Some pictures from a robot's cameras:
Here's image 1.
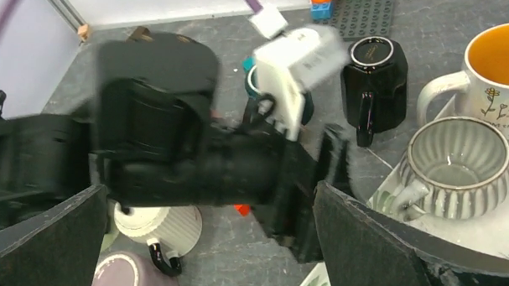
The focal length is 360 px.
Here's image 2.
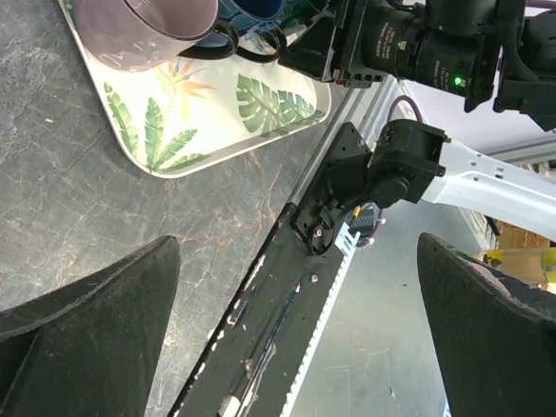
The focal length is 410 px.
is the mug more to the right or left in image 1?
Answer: right
